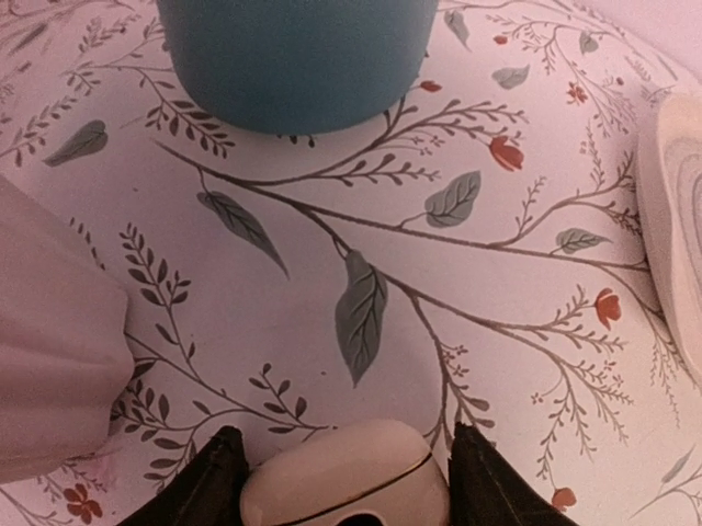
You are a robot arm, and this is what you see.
**Question:** Which is farther from the spot the photo was taken from, the surface at column 581, row 23 or the surface at column 608, row 425?
**Answer:** surface at column 581, row 23

**Question:** What's the camera's distance to the surface at column 191, row 71? I need it in millimeters.
**Answer:** 104

**Question:** What's the depth of the surface at column 263, row 327 in this frame? I need it in millimeters.
**Answer:** 108

**Question:** Find out if the surface at column 536, row 443 is farther than 200 mm from the camera
Answer yes or no.
**Answer:** no

**Question:** What's the distance to the surface at column 143, row 96 from the camera position? I need it in millimeters.
**Answer:** 130

**Question:** How far apart are the surface at column 608, row 425 and the surface at column 143, row 96 in real space, point to point? I need it in millimeters.
**Answer:** 225

**Question:** Has the surface at column 575, row 384 got more than 200 mm of space between it and the camera? Answer yes or no.
**Answer:** no

**Question:** Estimate the distance that separates the surface at column 581, row 23 and the surface at column 575, row 384. I need it in millimeters.
**Answer:** 231

